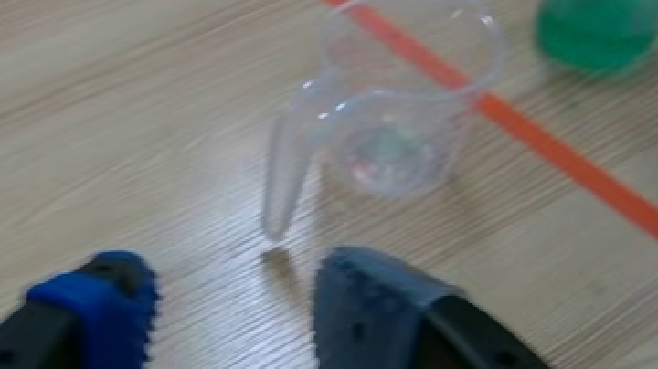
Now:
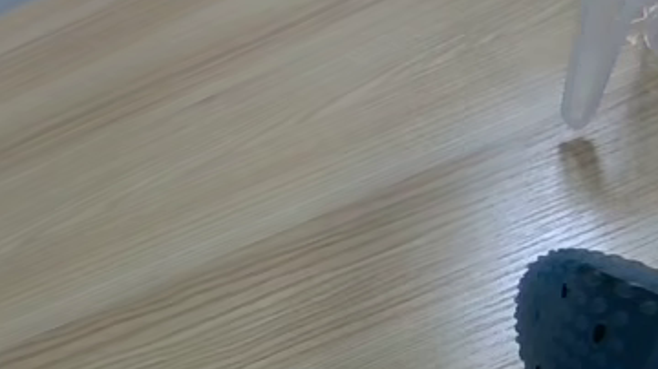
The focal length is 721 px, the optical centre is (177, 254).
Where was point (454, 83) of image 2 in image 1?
[165, 188]
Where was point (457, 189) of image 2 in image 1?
[173, 300]
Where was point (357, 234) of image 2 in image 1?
hidden
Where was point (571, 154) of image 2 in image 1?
[271, 264]
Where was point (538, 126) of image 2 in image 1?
[240, 236]
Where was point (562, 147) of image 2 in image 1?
[263, 257]
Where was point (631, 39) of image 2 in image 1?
[316, 153]
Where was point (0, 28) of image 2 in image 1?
out of view
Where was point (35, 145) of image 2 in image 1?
out of view
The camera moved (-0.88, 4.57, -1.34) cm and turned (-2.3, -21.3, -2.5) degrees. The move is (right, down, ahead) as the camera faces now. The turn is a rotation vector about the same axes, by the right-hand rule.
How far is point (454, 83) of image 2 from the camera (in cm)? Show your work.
In image 1: (165, 188)
Lens distortion: small
Without the rotation = (165, 188) rotated by (2.3, 21.3, 2.5) degrees = (449, 159)
Disparity in y = 159 - 83 = 76 px
Pixels from centre = 159 - 254 = -95 px
Depth = (focal length * move down - pixels from centre * move ahead) / disparity = (721 * 4.57 - (-95) * (-1.34)) / 76 = (3294.97 - 127.3) / 76 = 3167.67 / 76 = 41.7 cm
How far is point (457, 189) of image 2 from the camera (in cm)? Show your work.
In image 1: (173, 300)
Lens distortion: small
Without the rotation = (173, 300) rotated by (2.3, 21.3, 2.5) degrees = (452, 279)
Disparity in y = 279 - 189 = 90 px
Pixels from centre = 279 - 254 = 25 px
Depth = (focal length * move down - pixels from centre * move ahead) / disparity = (721 * 4.57 - 25 * (-1.34)) / 90 = (3294.97 - (-33.5)) / 90 = 3328.47 / 90 = 37.0 cm
